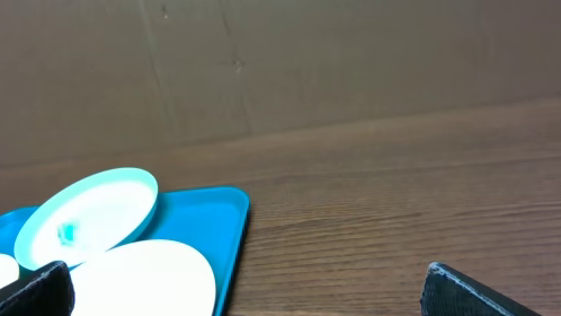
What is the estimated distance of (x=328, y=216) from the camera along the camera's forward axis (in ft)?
1.35

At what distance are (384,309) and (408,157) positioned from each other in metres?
0.24

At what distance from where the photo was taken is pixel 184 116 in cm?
67.0

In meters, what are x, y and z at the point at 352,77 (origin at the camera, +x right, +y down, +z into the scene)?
(0.113, -0.130, 0.599)

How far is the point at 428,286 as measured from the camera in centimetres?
9.8

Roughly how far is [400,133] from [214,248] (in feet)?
1.05

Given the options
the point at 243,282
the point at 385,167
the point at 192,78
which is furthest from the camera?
the point at 192,78

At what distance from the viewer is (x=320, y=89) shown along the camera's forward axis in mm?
616

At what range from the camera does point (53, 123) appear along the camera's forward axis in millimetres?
710

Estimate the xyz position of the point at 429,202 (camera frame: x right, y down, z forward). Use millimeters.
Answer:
(155, 46, 401)

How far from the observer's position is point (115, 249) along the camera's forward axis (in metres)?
0.39

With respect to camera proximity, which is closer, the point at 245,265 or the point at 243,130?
the point at 245,265

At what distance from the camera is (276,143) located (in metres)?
0.60

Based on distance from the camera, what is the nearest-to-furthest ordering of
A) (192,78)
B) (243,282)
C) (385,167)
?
1. (243,282)
2. (385,167)
3. (192,78)

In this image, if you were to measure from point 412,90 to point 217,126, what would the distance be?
0.34 metres

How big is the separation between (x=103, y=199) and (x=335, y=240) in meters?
0.34

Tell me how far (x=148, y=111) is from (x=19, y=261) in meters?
0.35

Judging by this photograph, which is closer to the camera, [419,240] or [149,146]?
[419,240]

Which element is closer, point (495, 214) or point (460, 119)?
point (495, 214)

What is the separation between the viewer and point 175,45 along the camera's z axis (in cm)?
60.9

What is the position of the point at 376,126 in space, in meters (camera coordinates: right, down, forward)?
(0.147, -0.048, 0.581)

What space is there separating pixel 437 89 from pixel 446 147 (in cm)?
13.6

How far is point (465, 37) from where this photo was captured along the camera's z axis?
546 mm
